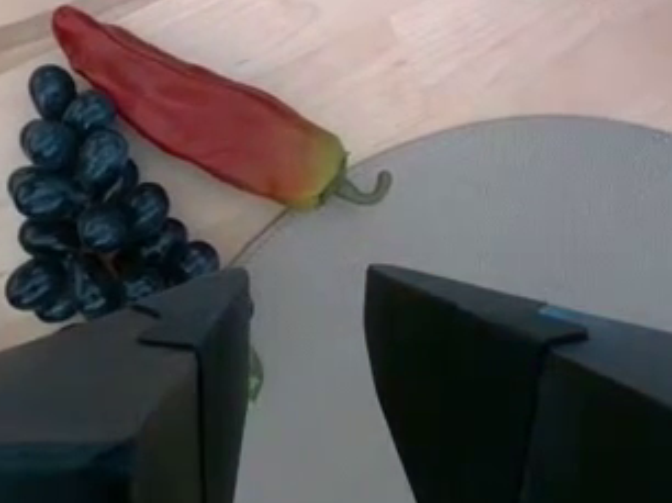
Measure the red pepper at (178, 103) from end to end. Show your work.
True span ~ 14.3 cm
Edges: (60, 44), (374, 201)
Apparent span = sqrt((374 - 60)**2 + (201 - 44)**2) = 351 px
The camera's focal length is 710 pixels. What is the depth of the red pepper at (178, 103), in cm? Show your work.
Distance from the camera = focal length * true span / apparent span = 710 * 14.3 / 351 = 28.9 cm
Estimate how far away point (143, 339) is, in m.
0.067
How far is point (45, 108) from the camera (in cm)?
26.6
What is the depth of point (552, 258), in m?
0.312
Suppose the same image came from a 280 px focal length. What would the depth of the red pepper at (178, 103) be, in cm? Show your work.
Distance from the camera = focal length * true span / apparent span = 280 * 14.3 / 351 = 11.4 cm
